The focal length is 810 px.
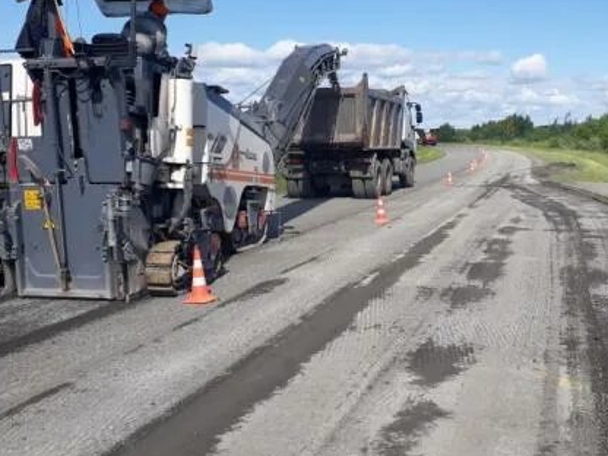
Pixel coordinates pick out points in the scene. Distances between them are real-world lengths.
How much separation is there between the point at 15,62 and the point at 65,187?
5.45 ft

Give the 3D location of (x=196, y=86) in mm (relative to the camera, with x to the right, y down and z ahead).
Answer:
(-1309, -1727, 9933)

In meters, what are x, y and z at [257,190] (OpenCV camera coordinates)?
(-0.74, -0.61, 13.17)

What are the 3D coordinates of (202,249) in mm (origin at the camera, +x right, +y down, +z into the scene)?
(-1252, 261, 10072)

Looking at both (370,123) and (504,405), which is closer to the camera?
(504,405)

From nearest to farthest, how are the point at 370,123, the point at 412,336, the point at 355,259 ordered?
the point at 412,336
the point at 355,259
the point at 370,123

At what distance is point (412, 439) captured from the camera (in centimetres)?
488

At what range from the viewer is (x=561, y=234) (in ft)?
47.9

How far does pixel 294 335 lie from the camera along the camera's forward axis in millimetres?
7394

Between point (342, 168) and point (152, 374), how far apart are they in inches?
673

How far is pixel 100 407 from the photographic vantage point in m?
5.56

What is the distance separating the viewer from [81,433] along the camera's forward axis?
16.7 ft

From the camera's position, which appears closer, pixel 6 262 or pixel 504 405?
pixel 504 405

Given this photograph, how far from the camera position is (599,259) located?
38.1ft

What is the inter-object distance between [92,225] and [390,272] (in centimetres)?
392

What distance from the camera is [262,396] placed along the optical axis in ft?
18.8

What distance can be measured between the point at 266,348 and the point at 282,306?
1.68 meters

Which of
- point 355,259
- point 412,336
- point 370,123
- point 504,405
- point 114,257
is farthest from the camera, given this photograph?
point 370,123

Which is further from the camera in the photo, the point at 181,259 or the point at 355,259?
the point at 355,259

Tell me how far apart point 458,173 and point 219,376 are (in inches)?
1343

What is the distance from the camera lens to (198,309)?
28.0ft

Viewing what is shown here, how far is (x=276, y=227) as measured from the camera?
1437cm

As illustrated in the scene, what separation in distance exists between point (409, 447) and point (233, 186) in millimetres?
7358
